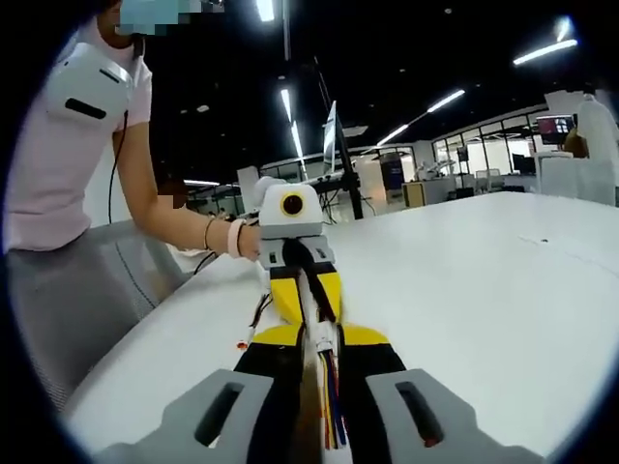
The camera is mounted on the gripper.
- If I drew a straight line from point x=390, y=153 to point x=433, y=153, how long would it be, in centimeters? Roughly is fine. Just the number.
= 149
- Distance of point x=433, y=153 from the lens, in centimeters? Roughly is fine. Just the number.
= 506
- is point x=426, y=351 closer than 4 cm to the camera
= no
